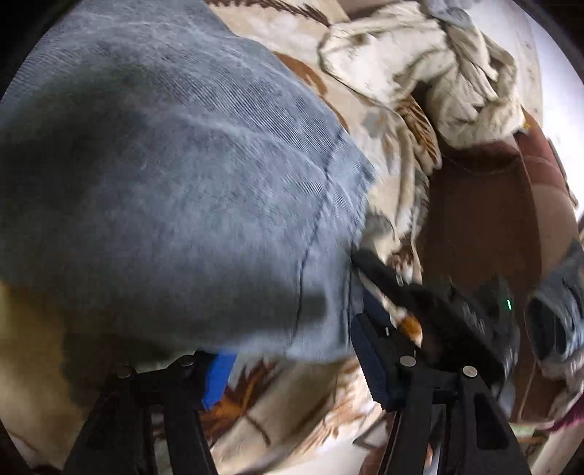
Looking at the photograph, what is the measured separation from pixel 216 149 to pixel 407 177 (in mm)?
330

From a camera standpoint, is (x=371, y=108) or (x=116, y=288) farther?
(x=371, y=108)

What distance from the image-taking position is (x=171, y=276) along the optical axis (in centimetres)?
7.8

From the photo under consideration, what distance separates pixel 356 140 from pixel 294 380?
23.8 centimetres

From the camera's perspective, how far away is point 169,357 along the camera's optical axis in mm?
84

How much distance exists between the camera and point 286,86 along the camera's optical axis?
0.338 ft

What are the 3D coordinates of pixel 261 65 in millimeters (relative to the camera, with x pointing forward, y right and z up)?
(88, -19, 105)

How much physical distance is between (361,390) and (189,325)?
0.232 m

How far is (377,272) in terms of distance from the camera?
5.75 inches

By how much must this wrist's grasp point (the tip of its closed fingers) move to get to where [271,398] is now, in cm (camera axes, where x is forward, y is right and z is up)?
(0.1, -1.7, -6.3)

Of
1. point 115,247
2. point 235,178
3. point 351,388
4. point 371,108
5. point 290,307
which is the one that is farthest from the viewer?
point 371,108

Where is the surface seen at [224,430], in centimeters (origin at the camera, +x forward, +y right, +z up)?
(10.3, -4.4, -10.8)

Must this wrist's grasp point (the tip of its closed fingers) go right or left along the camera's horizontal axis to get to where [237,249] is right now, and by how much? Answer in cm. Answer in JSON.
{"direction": "left", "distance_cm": 2.5}

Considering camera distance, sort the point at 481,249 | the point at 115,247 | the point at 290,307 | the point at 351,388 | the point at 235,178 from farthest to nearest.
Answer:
the point at 481,249 > the point at 351,388 > the point at 290,307 > the point at 235,178 > the point at 115,247

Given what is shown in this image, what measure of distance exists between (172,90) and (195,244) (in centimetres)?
6.9

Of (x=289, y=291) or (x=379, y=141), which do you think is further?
(x=379, y=141)

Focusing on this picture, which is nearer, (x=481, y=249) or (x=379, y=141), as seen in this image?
(x=379, y=141)

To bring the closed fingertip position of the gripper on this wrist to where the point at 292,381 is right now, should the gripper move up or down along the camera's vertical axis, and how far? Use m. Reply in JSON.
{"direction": "down", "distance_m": 0.056}

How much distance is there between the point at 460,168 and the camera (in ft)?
1.561

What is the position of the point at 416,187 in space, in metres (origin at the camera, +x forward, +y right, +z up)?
(0.347, 0.218, 0.125)

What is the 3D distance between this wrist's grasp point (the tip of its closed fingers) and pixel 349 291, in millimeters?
44

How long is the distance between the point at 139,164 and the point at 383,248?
264mm

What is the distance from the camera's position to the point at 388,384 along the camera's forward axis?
0.220 feet

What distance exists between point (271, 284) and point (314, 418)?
5.71 inches

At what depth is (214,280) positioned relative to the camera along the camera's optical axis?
0.291ft

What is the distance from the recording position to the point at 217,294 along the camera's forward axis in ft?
0.293

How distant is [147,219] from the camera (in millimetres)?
70
